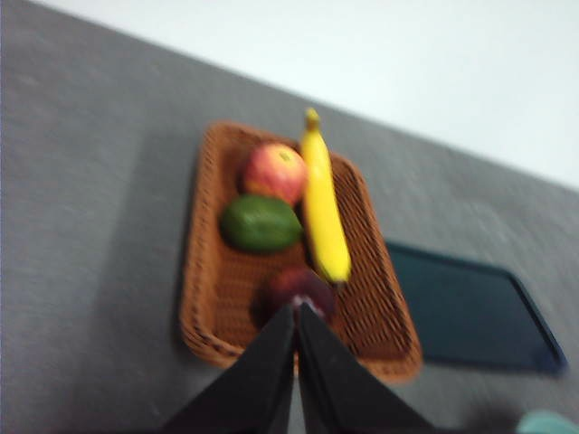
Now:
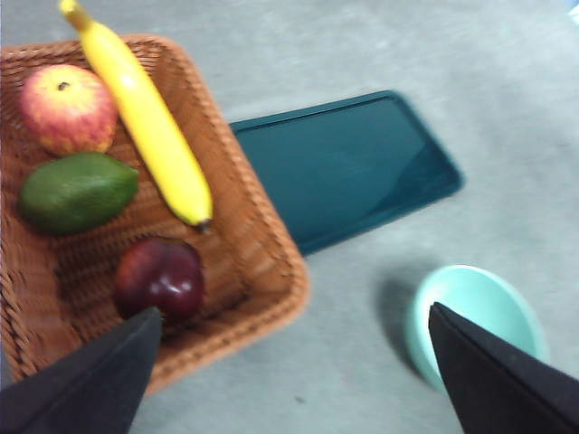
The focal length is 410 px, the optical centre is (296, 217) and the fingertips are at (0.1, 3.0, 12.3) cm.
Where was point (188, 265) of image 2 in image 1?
[328, 298]
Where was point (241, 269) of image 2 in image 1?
[352, 335]
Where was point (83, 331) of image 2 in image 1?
[219, 322]
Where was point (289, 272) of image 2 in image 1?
[405, 342]
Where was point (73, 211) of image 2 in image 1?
[257, 229]
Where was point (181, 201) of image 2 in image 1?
[328, 258]
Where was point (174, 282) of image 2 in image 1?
[313, 304]
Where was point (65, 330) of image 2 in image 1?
[211, 314]
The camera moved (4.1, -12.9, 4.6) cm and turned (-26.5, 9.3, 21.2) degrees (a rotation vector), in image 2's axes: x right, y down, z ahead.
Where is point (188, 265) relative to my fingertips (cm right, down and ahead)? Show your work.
Same point in image 1: (328, 298)
Lens distortion: small
Without the rotation = (328, 298) rotated by (26.5, -9.3, -21.2) degrees = (253, 104)
Shift in y = 104 - 265 = -161 px
Pixels from centre = 104 - 217 = -113 px
Depth = (focal length * move down - pixels from centre * move ahead) / shift = (410 * (-12.9) - (-113) * 4.6) / (-161) = (-5289 - (-519.8)) / (-161) = -4769.2 / (-161) = 29.6 cm
Right of the camera = (x - centre x) * depth / focal length = (188 - 296) * 29.6 / 410 = -7.8 cm
Down from the camera = (y - centre y) * depth / focal length = (265 - 217) * 29.6 / 410 = 3.5 cm
Offset = (right, down, depth) - fingertips = (-7.8, 3.5, 29.6) - (0.1, 3.0, 12.3) = (-7.9, 0.5, 17.3) cm
Would closing now pinch that exact spot? no
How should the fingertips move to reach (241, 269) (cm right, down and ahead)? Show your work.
Same point in image 1: (352, 335)
Lens distortion: small
Without the rotation = (352, 335) rotated by (26.5, -9.3, -21.2) degrees = (288, 130)
Shift in y = 130 - 269 = -139 px
Pixels from centre = 130 - 217 = -87 px
Depth = (focal length * move down - pixels from centre * move ahead) / shift = (410 * (-12.9) - (-87) * 4.6) / (-139) = (-5289 - (-400.2)) / (-139) = -4888.8 / (-139) = 35.2 cm
Right of the camera = (x - centre x) * depth / focal length = (241 - 296) * 35.2 / 410 = -4.7 cm
Down from the camera = (y - centre y) * depth / focal length = (269 - 217) * 35.2 / 410 = 4.5 cm
Offset = (right, down, depth) - fingertips = (-4.7, 4.5, 35.2) - (0.1, 3.0, 12.3) = (-4.8, 1.5, 22.9) cm
Would closing now pinch that exact spot? no
